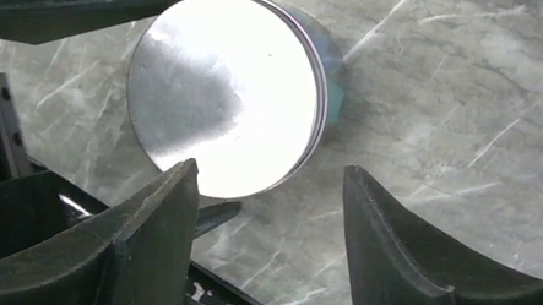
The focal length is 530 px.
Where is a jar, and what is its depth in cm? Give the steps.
Pixel: (229, 93)
Endpoints: (141, 37), (318, 143)
Size in the image = sqrt((318 - 141)^2 + (143 - 37)^2) = 206 px
Physical size: about 8.4 cm
Distance from the camera = focal length * physical size / size in the image = 530 * 8.4 / 206 = 21.6 cm
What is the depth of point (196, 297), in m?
0.296
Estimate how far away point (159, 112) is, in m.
0.219
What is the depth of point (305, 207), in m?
0.274
